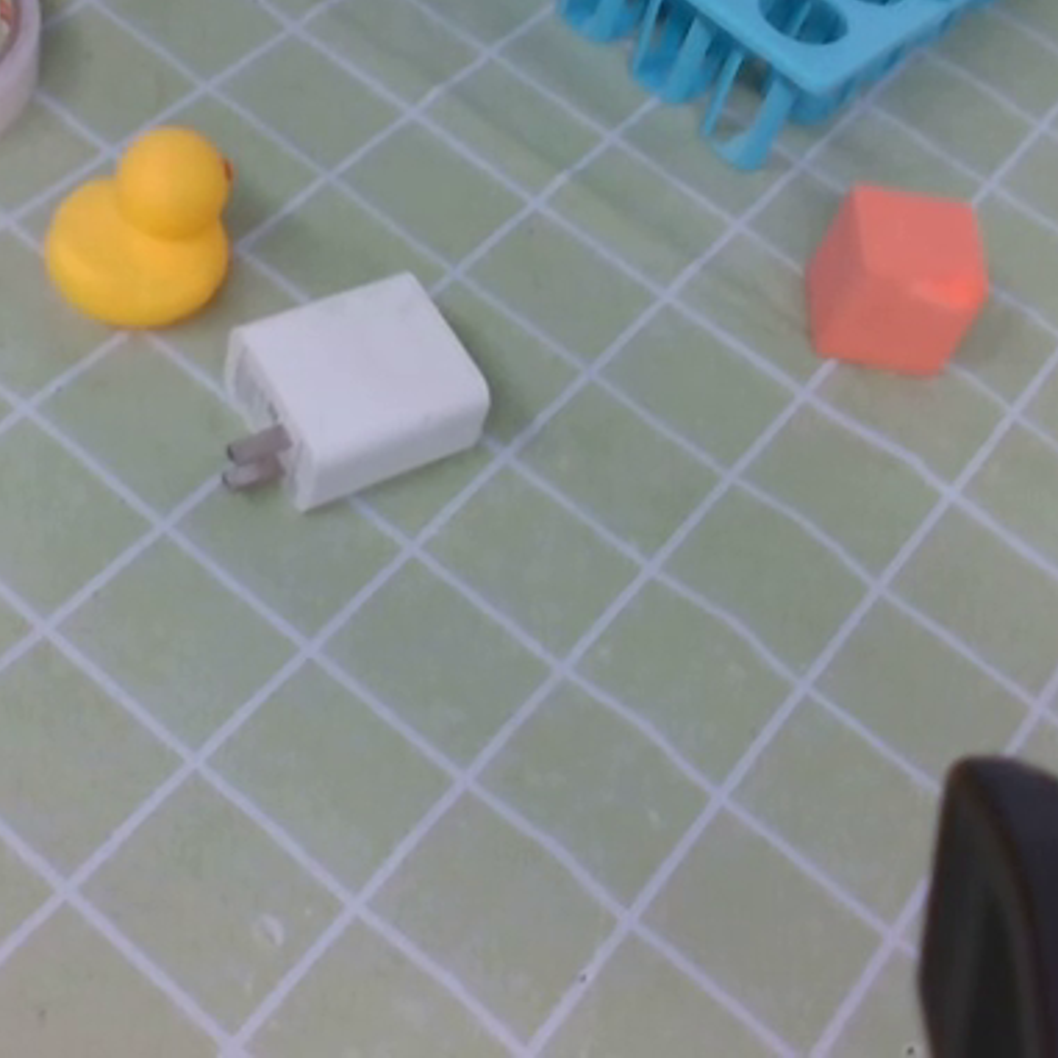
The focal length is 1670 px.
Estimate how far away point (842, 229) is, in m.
0.484
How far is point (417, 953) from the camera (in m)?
0.370
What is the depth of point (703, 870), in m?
0.394
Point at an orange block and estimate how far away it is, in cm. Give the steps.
Location: (895, 276)
Edge pixels: (806, 266), (987, 296)
Span in the image = √((987 - 806)² + (296 - 266)²) = 183 px
Physical span ≈ 5.3 cm
Distance = focal length × physical span / span in the image = 1670 × 5.3 / 183 = 48.4 cm
